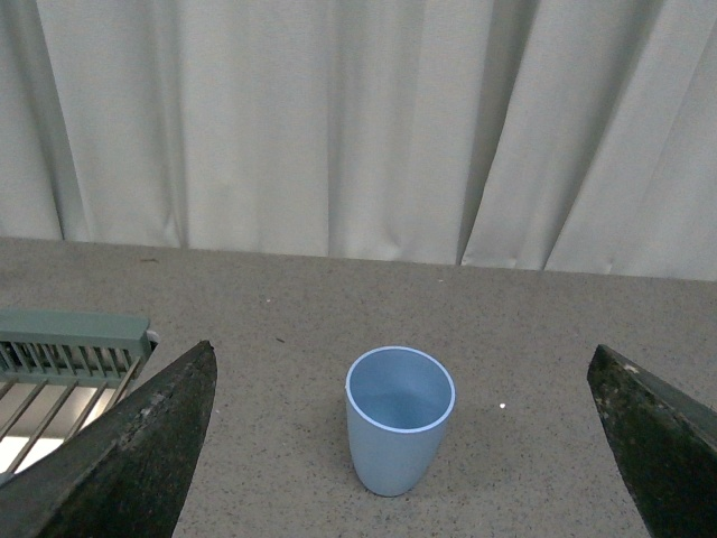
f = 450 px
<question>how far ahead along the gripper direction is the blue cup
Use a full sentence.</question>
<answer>The along-axis distance from the fingertips to the blue cup works out to 7.9 inches.</answer>
